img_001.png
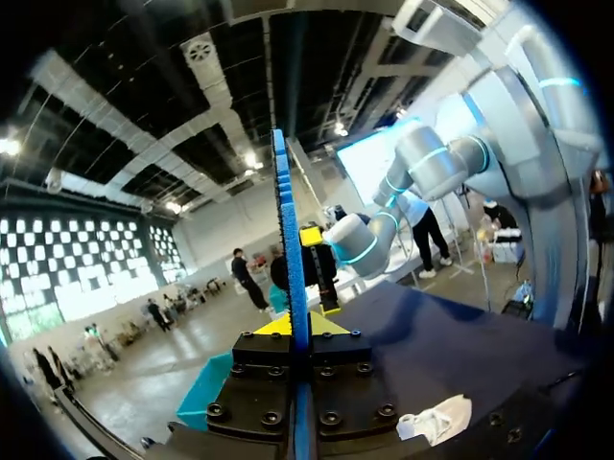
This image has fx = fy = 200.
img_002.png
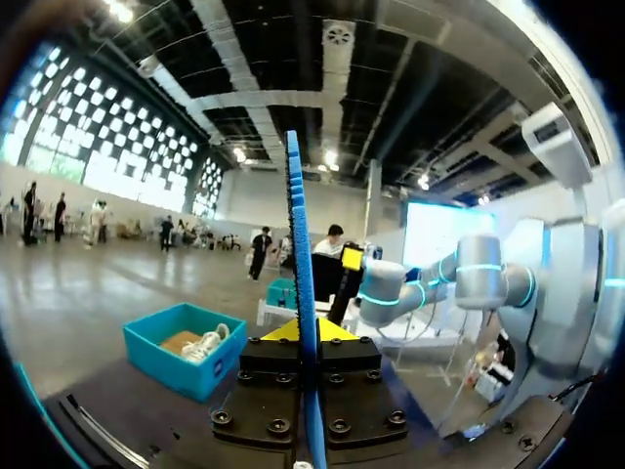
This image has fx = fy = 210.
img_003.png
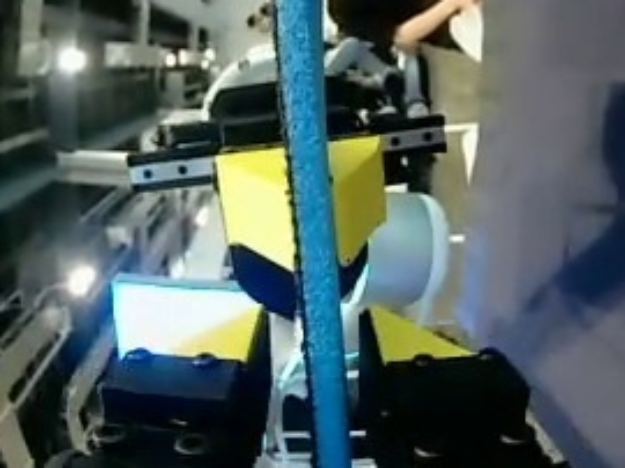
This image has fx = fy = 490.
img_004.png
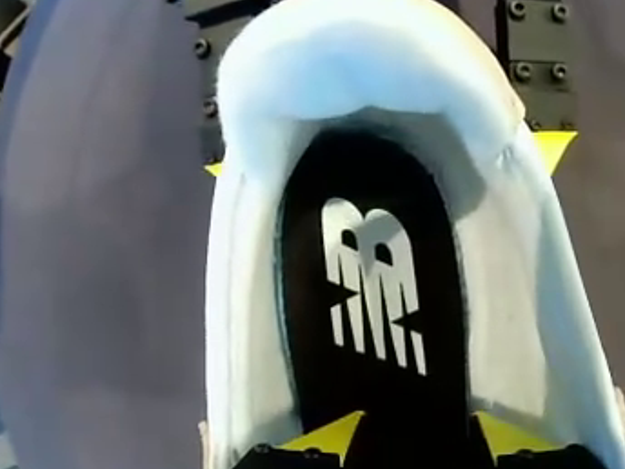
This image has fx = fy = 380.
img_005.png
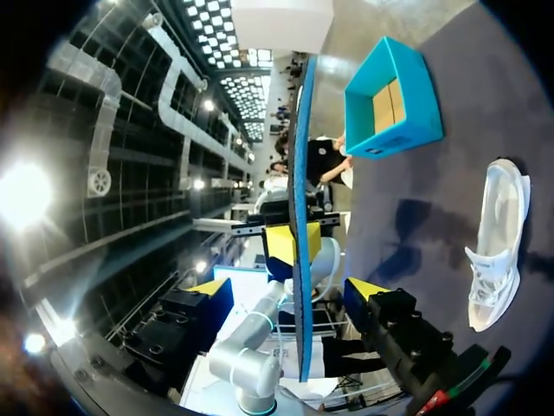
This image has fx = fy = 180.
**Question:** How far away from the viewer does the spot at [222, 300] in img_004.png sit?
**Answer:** I'd say 0.09 metres.

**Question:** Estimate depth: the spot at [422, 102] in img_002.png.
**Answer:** The camera is 4.16 metres from the spot at [422, 102] in img_002.png.

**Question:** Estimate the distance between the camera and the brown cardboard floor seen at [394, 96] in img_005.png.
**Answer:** Somewhere near 0.47 metres.

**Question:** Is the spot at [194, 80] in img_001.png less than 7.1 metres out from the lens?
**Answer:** yes

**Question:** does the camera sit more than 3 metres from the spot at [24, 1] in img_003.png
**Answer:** yes

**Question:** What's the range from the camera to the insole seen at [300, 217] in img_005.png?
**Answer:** The insole seen at [300, 217] in img_005.png sits about 0.10 metres away.

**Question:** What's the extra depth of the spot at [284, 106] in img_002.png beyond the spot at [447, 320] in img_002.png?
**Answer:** Looks like 3.10 metres.

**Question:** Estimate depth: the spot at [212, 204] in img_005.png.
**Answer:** It's 7.54 metres away.

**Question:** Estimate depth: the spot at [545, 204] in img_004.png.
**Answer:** 0.07 metres from the camera.

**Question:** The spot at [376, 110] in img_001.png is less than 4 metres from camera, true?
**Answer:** no

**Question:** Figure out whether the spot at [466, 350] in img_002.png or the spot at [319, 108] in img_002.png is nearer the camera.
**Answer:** The spot at [466, 350] in img_002.png is closer.

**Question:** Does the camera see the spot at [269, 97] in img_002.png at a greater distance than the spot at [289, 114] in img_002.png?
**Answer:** no

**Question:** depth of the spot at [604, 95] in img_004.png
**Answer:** It's roughly 0.13 metres from the lens.

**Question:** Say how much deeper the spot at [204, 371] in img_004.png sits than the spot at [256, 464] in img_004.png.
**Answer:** About 0.10 metres.

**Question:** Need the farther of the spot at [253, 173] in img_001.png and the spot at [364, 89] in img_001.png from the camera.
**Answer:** The spot at [253, 173] in img_001.png, it's more distant.

